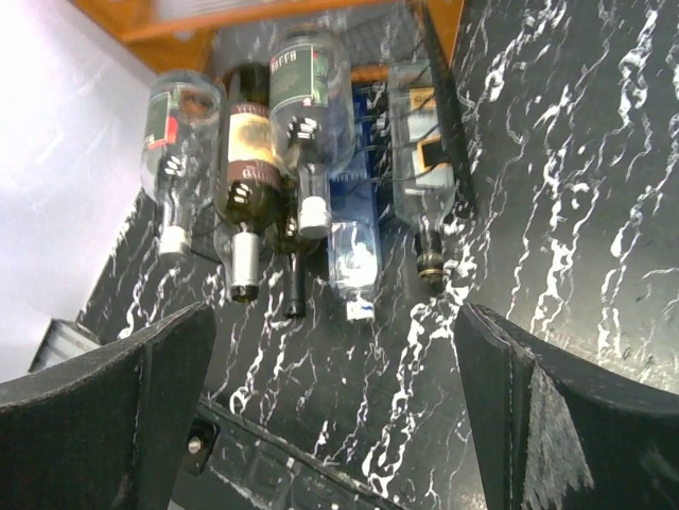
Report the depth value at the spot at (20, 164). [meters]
0.715 meters or so.
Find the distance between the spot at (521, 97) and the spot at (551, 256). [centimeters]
Around 21.6 centimeters, point to point.
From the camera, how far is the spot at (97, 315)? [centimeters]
It's about 79.1 centimeters away.
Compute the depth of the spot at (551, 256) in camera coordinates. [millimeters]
It's about 498 millimeters away.
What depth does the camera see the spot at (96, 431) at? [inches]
It's roughly 3.3 inches from the lens.
